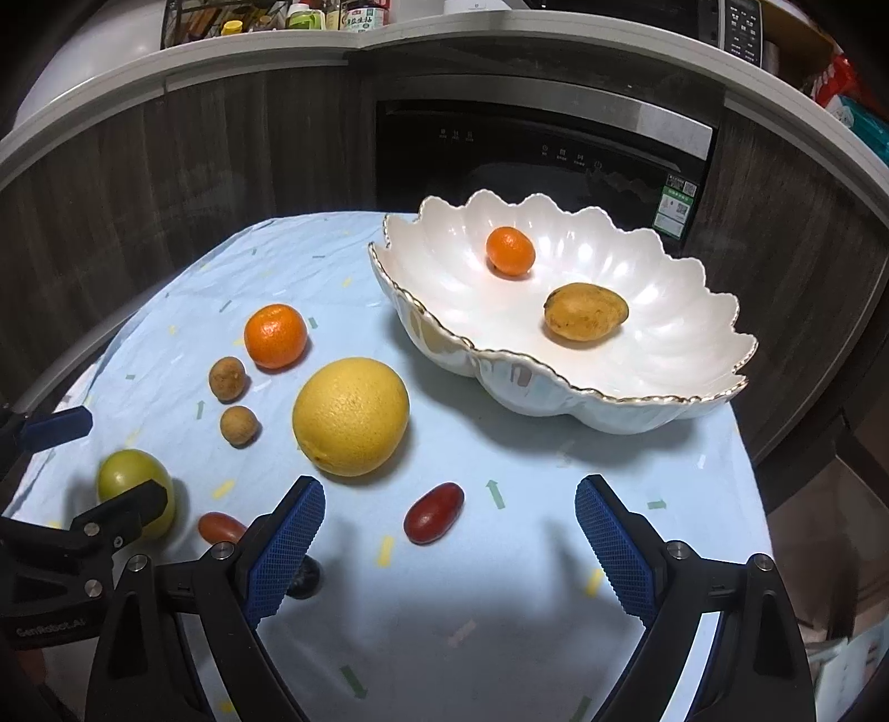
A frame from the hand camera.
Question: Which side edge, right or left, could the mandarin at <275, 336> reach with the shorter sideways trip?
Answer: left

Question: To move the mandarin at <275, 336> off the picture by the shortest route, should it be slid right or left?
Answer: left

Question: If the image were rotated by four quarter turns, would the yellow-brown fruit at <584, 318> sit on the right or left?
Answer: right

